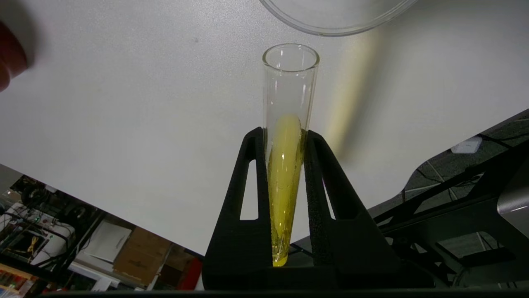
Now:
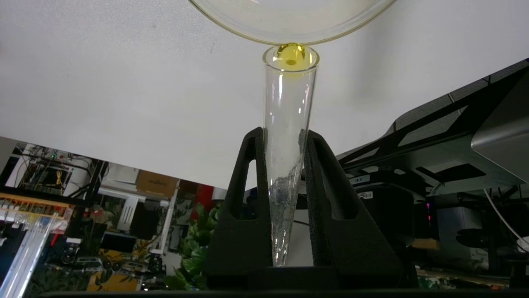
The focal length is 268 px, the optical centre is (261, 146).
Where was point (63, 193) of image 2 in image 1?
[31, 262]
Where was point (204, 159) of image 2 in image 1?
[203, 214]
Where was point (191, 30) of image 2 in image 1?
[228, 48]
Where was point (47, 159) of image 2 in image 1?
[29, 221]
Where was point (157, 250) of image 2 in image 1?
out of view
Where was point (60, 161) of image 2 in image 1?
[41, 225]
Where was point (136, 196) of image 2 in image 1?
[109, 278]
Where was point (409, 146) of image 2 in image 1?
[426, 212]
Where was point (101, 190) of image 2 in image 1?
[72, 265]
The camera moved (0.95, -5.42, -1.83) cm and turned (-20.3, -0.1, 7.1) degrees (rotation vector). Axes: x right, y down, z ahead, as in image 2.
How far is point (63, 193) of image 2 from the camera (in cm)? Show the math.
In image 1: (31, 262)
Lens distortion: small
Corrected for the turn = (31, 262) rotated by (20.3, 0.1, -7.1) degrees = (63, 185)
Disparity in y = 185 - 193 = -8 px, too small to triangulate
Depth by eye ≈ 224.6 cm
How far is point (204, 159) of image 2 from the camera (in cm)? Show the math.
In image 1: (203, 214)
Lens distortion: small
Corrected for the turn = (203, 214) rotated by (20.3, 0.1, -7.1) degrees = (208, 124)
Disparity in y = 124 - 159 = -35 px
Pixels from centre = 124 - 146 = -22 px
Depth = (focal length * move down - pixels from centre * move ahead) / disparity = (268 * (-5.42) - (-22) * (-1.83)) / (-35) = (-1452.56 - 40.26) / (-35) = -1492.82 / (-35) = 42.7 cm
